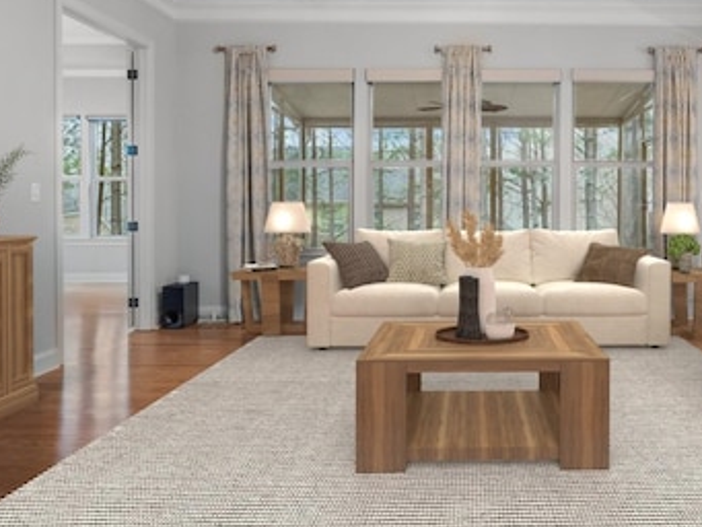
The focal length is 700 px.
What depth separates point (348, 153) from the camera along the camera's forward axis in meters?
6.80

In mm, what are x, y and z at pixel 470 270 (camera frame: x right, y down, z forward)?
(578, 33, 3345)

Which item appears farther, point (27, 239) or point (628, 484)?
point (27, 239)

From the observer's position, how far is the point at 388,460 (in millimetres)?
2888

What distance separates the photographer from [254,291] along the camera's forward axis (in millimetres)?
6505

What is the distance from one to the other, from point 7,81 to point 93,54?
551cm

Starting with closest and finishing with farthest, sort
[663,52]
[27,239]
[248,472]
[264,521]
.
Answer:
[264,521] < [248,472] < [27,239] < [663,52]

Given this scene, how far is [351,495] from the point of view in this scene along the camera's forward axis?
107 inches

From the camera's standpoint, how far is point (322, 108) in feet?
22.3

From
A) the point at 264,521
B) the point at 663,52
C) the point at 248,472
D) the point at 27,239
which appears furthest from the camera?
the point at 663,52

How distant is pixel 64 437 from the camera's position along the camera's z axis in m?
3.63

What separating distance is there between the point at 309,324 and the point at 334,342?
0.75 feet

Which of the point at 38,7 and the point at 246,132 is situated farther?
the point at 246,132

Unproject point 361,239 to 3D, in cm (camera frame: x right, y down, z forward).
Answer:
(11, -21, 601)

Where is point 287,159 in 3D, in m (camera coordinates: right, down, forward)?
(-0.58, -1.01, 6.90)

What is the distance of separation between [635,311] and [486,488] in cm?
283

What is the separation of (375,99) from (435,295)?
240cm

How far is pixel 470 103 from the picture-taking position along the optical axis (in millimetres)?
6358

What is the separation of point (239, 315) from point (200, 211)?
41.4 inches

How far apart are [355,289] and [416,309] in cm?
51

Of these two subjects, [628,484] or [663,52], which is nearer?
[628,484]

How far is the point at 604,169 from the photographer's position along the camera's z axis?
21.2 feet

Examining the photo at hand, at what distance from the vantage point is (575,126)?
21.1ft
